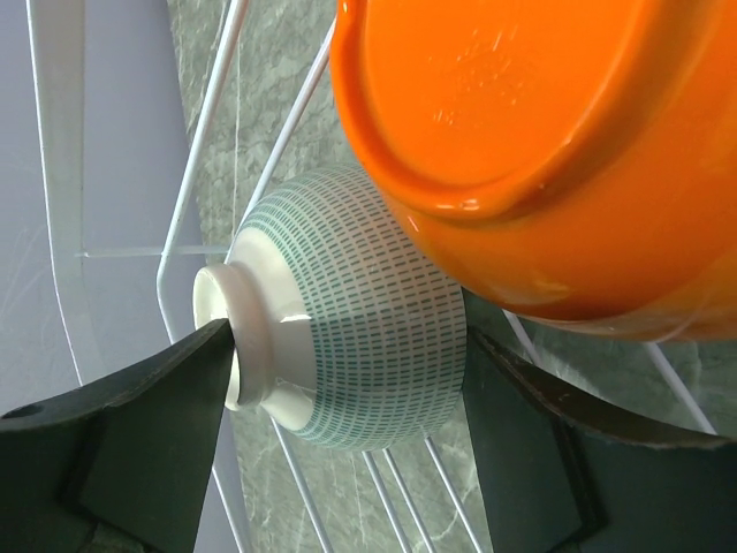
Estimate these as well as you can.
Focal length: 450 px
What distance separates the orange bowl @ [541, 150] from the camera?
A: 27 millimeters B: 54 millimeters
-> B
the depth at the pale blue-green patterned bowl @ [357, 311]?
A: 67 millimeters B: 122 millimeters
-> B
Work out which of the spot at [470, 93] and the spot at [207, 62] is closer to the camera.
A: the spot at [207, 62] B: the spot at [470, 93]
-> B
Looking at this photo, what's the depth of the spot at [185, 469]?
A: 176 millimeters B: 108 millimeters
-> B
